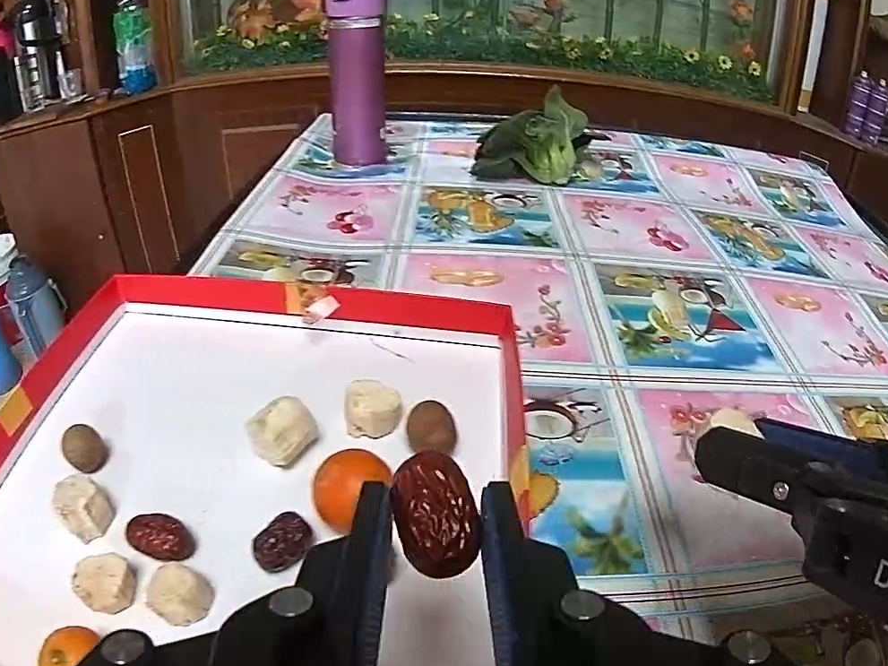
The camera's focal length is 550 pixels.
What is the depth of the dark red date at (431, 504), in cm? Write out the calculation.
Real size ~ 2.8 cm
Opposite edges: (416, 454), (454, 575)
Apparent size = sqrt((454 - 416)**2 + (575 - 454)**2) = 127 px
Depth = focal length * real size / apparent size = 550 * 2.8 / 127 = 12.1 cm
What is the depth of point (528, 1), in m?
1.23
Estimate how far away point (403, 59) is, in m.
1.28
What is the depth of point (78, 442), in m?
0.22
